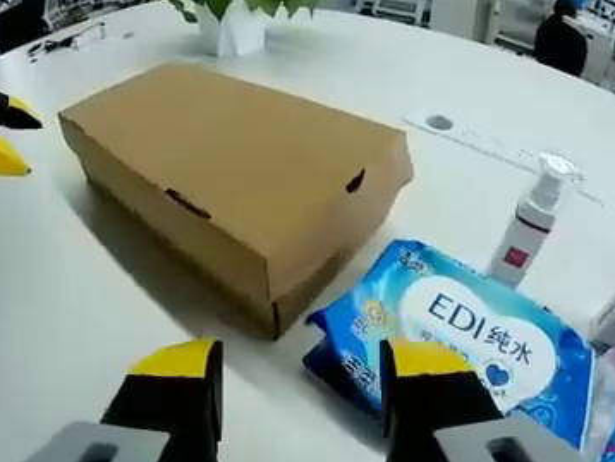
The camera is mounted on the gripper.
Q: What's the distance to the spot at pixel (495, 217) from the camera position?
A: 0.322 meters.
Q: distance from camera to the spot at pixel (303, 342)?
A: 0.235 meters.
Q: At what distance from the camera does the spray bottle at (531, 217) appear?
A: 0.195 meters.
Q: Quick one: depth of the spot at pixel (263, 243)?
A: 0.178 meters.
